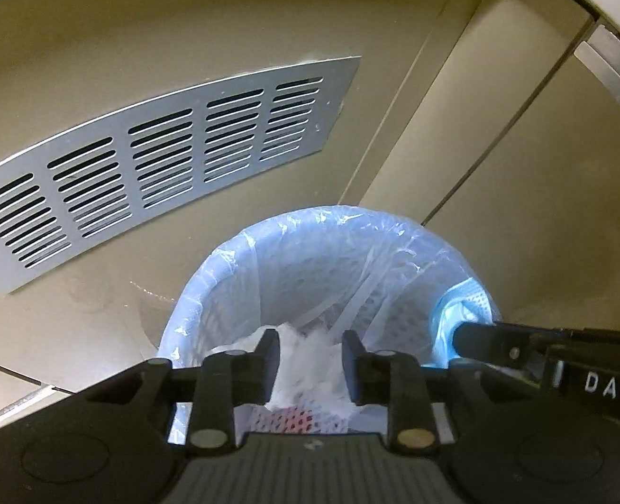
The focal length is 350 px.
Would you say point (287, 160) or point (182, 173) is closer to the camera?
point (182, 173)

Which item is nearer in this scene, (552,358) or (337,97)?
(552,358)

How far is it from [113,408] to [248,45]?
0.454 ft

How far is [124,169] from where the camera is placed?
145 mm

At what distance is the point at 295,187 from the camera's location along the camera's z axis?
0.270 m

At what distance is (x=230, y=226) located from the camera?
257 millimetres

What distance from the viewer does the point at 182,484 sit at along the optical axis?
0.153 feet

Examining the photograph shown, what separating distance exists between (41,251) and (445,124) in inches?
11.70

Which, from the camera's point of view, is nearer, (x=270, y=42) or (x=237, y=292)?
(x=270, y=42)

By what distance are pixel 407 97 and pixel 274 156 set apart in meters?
0.121

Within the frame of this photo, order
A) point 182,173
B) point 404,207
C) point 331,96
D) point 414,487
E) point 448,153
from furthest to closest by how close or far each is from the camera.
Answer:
point 404,207 > point 448,153 > point 331,96 > point 182,173 > point 414,487

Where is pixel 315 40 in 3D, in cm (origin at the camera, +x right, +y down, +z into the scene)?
(0.2, -10.1, 14.8)

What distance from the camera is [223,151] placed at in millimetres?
181

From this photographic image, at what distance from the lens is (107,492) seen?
0.041m

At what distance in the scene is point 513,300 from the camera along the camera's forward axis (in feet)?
0.921

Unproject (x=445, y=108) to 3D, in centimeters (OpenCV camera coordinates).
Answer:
(11.1, -11.7, 25.8)

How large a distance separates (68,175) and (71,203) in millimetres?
18

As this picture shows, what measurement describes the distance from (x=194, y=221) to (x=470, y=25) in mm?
242

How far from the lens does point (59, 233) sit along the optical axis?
144mm

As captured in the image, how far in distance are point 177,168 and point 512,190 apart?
9.32 inches

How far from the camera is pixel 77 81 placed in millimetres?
92

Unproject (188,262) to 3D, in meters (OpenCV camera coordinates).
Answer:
(-0.093, 0.008, 0.260)

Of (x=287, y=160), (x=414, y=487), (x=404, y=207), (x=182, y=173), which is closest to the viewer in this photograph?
(x=414, y=487)
